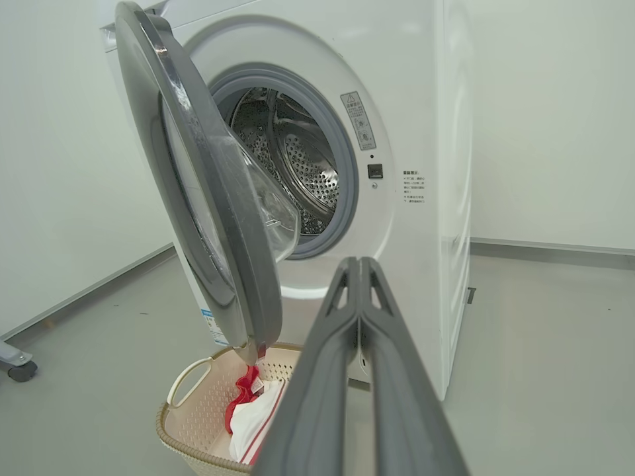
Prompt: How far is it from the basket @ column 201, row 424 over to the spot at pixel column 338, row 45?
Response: approx 64.6 cm

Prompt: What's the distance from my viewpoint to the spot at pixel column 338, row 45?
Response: It's 38.0 cm away.

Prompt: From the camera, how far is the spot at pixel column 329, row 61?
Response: That's 40.2 cm.

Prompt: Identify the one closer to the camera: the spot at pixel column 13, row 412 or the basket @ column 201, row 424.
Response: the basket @ column 201, row 424

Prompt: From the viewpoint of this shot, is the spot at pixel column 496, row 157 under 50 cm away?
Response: no

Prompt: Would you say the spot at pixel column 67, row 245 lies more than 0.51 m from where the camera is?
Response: yes

